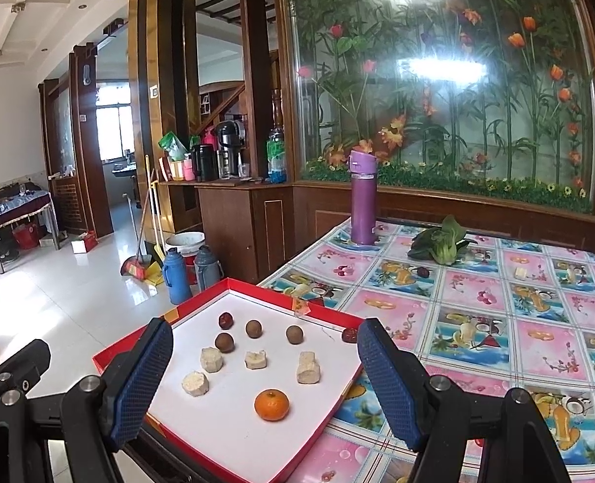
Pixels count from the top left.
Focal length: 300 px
Prompt: The tabletop at (x=515, y=351) — depth?
Response: about 0.33 m

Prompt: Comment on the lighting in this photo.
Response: The room is lit by daylight, with a bright glare on the glass panel and shine on the floor at left.

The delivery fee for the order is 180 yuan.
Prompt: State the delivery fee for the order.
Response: The delivery fee is 180 yuan.

Prompt: Estimate how far from the lens the spot at pixel (x=76, y=371) is.
Response: about 1.14 m

Prompt: What's the 3D distance the spot at pixel (x=76, y=371) to the tabletop at (x=515, y=351)?
Response: about 1.72 m

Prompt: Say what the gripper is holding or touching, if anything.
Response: Nothing; it's empty.

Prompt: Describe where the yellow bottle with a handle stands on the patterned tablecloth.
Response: That bottle is purple, not yellow; it stands near the table's far edge.

